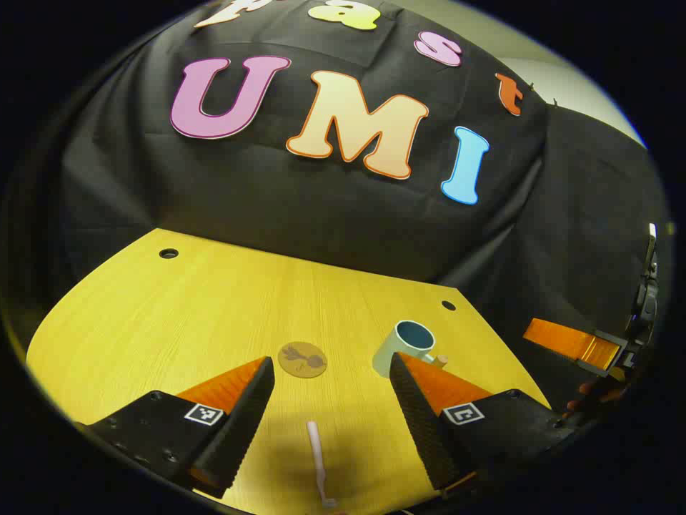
Prompt: So is the coaster at (302, 359) further from the camera than 80 cm, would you say?
Response: Nope.

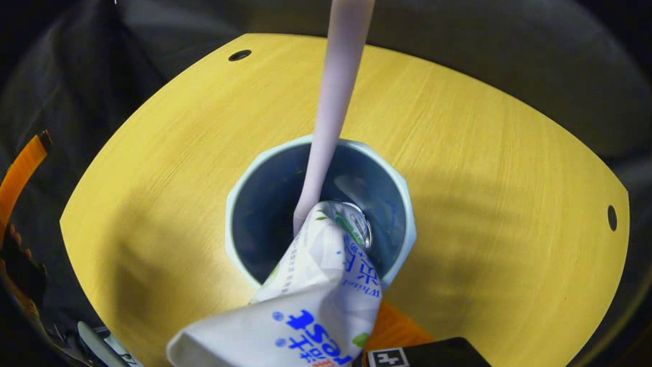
Prompt: So is the spot at pixel (400, 67) further from the camera than 50 cm, would you say?
Response: Nope.

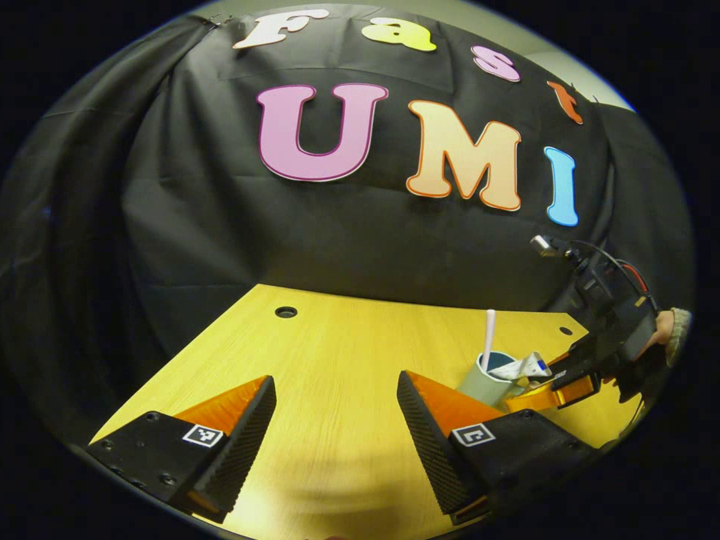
Prompt: So is the spot at pixel (296, 190) further from the camera than 40 cm, would you say?
Response: Yep.

